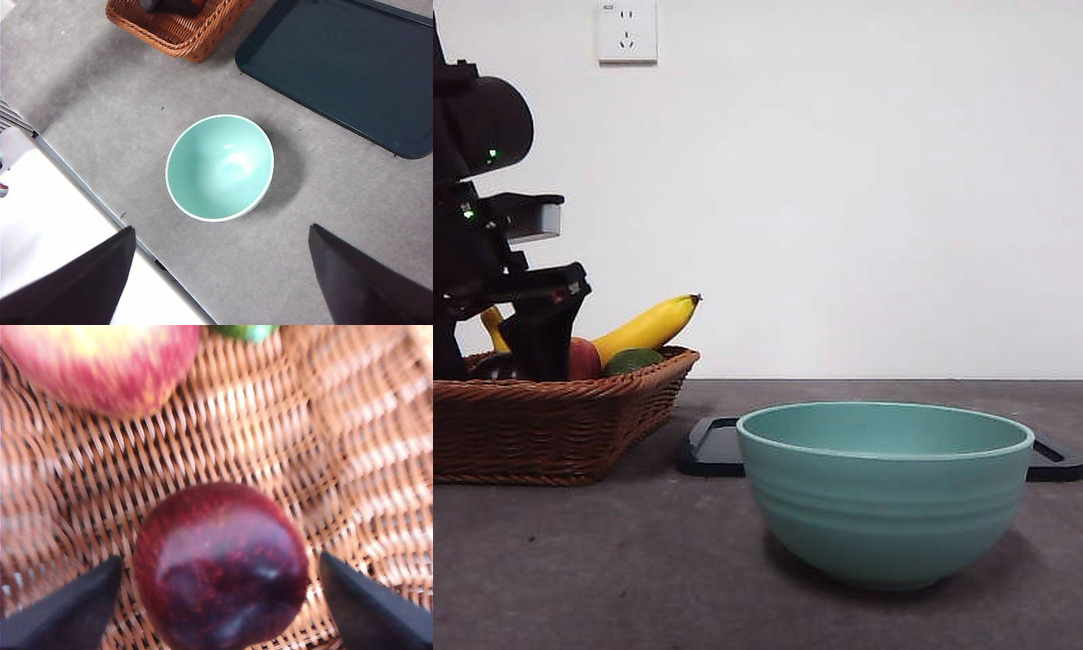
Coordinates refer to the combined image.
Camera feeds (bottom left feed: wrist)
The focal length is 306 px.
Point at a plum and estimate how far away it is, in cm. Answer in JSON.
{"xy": [222, 565], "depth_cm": 9.2}
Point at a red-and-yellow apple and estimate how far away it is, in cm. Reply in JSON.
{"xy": [101, 366], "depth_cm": 9.5}
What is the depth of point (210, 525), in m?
0.095
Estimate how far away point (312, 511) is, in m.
0.157
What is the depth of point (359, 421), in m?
0.137
